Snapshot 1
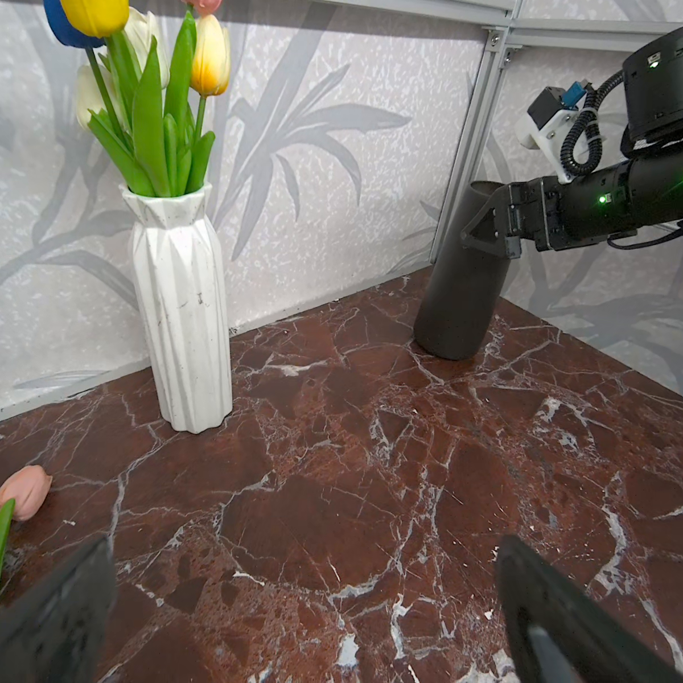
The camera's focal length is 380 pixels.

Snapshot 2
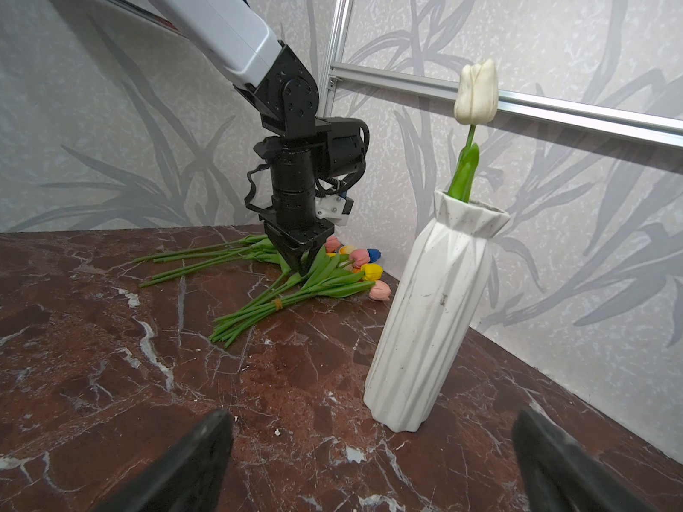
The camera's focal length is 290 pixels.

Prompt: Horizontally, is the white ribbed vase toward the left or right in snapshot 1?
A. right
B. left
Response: B. left

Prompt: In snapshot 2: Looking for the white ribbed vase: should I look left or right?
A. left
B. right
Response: B. right

